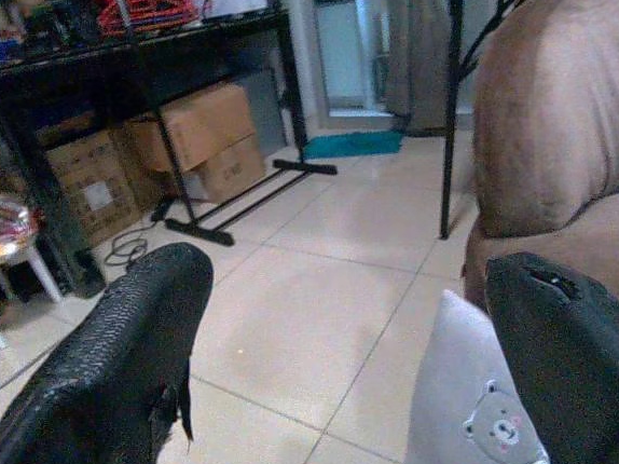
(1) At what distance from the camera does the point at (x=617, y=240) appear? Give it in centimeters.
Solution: 59.6cm
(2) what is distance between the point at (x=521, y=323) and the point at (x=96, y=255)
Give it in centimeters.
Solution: 176.5cm
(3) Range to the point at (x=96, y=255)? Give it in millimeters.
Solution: 1640mm
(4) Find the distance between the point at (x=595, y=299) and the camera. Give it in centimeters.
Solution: 7.1cm
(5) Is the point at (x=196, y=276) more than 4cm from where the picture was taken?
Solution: yep
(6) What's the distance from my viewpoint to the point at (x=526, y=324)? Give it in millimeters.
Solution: 83mm
